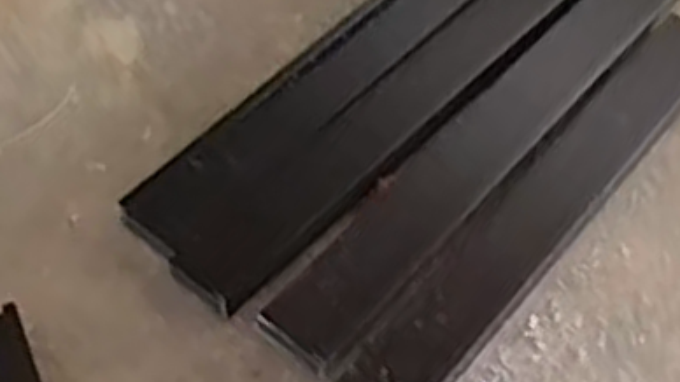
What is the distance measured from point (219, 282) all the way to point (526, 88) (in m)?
0.227

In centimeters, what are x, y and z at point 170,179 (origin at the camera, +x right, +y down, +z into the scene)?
(-9.6, -0.6, 69.3)

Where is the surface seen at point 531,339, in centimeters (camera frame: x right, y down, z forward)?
(10.3, 8.0, 66.4)

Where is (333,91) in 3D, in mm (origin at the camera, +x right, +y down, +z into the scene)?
(-4, -59, 738)

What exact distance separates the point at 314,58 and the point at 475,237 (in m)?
0.157

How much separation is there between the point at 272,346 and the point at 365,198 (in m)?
0.105

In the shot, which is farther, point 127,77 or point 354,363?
point 127,77

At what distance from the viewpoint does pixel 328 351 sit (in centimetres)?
63.7

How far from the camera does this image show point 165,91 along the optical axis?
745 mm

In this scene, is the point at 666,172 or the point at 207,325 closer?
the point at 207,325

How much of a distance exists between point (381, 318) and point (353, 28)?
20.8cm

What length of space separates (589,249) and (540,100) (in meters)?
0.100

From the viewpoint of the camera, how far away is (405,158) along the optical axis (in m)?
0.716

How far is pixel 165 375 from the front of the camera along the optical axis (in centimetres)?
63.4

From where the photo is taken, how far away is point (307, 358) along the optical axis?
63.8 cm

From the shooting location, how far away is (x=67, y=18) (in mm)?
781

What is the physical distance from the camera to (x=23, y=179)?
0.699 metres

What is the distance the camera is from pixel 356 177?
0.701 metres

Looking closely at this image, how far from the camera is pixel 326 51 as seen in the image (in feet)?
2.480

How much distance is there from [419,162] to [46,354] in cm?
23.7
